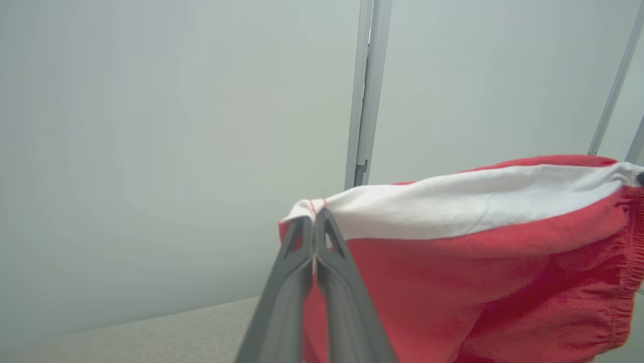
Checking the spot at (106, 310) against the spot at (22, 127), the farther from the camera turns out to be the spot at (106, 310).
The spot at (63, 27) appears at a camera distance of 42.0cm.
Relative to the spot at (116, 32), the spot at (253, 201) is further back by 17.6cm.
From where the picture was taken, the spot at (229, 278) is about 65.5cm away.
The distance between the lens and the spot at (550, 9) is 71.8cm.
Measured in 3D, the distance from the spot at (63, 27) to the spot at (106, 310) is 54.8cm.
